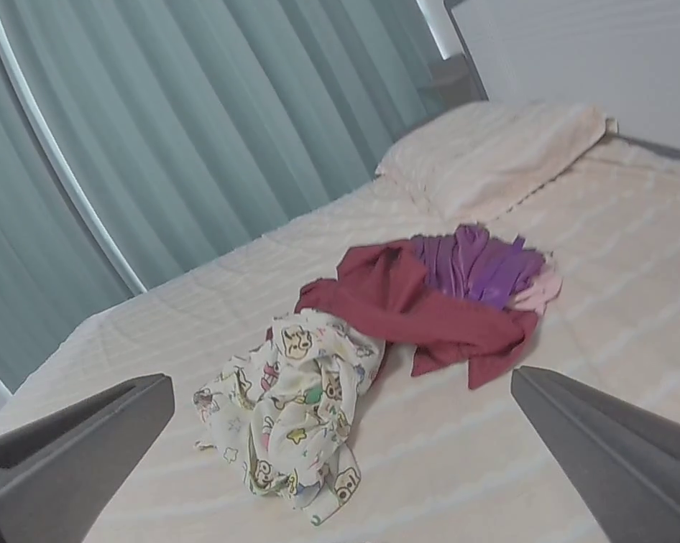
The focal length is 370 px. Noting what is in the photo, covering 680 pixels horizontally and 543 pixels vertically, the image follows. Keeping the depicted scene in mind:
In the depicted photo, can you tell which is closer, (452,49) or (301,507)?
(301,507)

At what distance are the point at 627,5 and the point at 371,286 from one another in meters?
0.598

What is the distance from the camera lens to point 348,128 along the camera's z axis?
60.17 inches

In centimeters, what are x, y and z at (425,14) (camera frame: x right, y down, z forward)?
(36.2, -103.3, 126.9)

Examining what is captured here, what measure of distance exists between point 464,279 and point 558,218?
0.233 m

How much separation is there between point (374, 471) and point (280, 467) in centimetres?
10.1

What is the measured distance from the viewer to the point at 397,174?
3.614 feet

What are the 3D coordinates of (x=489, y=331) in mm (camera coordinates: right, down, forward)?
(166, 71, 406)

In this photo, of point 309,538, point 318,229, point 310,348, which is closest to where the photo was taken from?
point 309,538

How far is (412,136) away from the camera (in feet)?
3.737

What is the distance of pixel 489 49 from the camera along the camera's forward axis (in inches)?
36.64

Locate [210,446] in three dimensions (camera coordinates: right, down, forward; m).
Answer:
(-0.189, 0.268, 0.533)

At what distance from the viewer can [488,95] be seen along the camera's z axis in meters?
1.116

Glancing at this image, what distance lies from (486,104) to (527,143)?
44.5 centimetres

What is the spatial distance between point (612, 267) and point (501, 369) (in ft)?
0.682

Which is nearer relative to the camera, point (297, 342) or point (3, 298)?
point (297, 342)

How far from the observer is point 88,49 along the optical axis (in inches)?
49.02

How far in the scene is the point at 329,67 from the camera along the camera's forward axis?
1393 mm

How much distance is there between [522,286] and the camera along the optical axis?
0.464 metres

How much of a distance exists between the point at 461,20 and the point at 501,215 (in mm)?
776

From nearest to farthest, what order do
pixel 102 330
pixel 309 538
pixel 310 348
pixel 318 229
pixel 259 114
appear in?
pixel 309 538 < pixel 310 348 < pixel 318 229 < pixel 102 330 < pixel 259 114

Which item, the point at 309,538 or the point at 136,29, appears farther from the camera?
the point at 136,29

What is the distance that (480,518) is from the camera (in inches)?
11.71
